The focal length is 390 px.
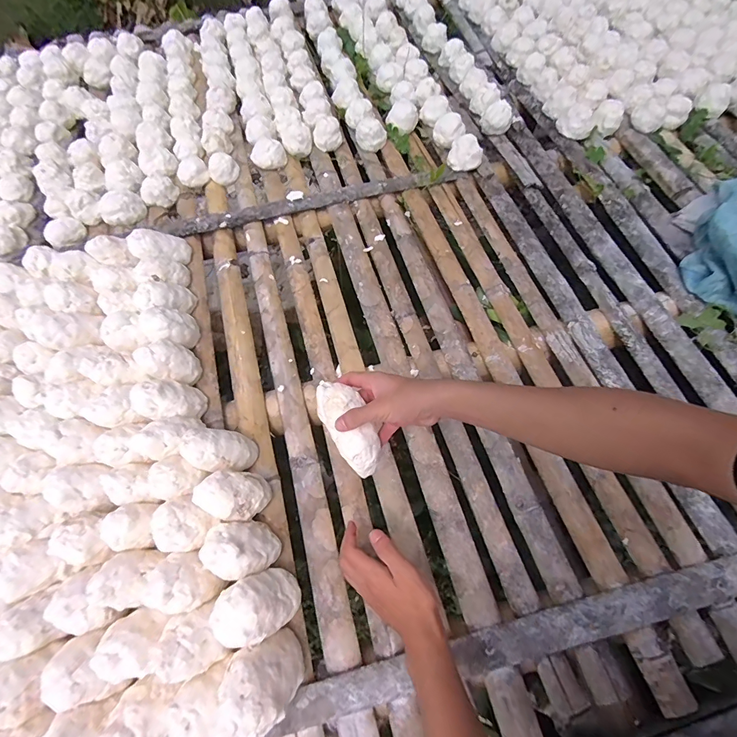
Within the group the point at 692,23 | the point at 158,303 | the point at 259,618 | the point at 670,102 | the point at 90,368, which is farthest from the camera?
the point at 692,23

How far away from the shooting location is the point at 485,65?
3.369ft

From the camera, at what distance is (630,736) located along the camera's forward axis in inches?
18.69

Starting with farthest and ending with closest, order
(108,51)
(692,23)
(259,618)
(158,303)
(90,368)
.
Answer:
(108,51)
(692,23)
(158,303)
(90,368)
(259,618)

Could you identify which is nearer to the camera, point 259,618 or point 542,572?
point 259,618

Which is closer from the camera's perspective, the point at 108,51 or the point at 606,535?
the point at 606,535

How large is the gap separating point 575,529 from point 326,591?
36.6cm

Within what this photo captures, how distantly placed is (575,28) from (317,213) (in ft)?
2.689

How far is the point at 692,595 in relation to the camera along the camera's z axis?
0.496 metres

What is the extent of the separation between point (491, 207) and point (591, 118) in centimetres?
31.7

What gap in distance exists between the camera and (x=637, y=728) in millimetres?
482

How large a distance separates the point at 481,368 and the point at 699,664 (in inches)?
18.36

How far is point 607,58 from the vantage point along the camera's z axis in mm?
925

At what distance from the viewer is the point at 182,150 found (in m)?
0.936

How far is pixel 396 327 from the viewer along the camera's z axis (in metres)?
0.734

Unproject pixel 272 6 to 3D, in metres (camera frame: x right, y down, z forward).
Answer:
(-0.274, -1.033, 1.119)

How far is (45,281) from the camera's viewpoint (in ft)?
2.355

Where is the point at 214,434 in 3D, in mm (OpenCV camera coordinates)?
(-229, 99, 584)

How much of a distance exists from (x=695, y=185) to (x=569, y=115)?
0.302 meters

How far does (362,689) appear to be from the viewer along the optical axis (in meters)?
0.492

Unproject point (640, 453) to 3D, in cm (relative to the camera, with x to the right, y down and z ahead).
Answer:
(24.4, 7.6, 35.1)

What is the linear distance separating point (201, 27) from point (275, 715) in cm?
156.5

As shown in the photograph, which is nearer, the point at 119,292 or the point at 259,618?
the point at 259,618
